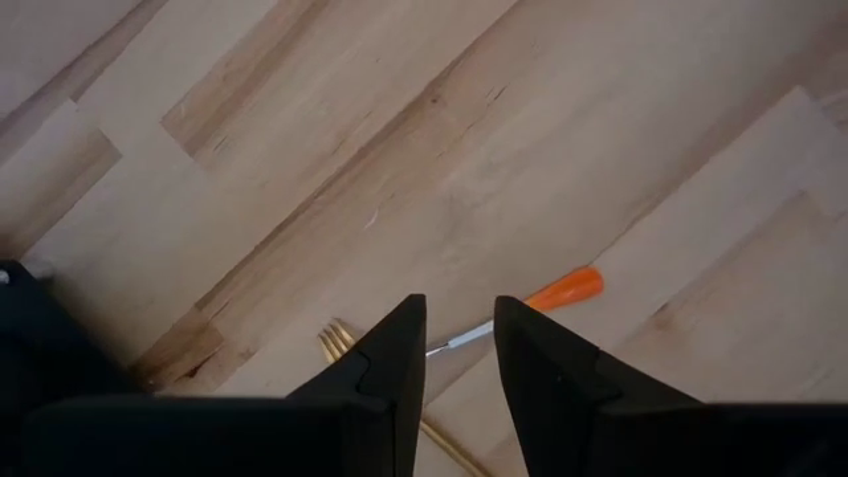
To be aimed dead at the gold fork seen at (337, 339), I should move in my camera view down.
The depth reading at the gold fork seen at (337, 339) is 26 cm.
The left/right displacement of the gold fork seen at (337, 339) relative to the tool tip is 6 cm left.
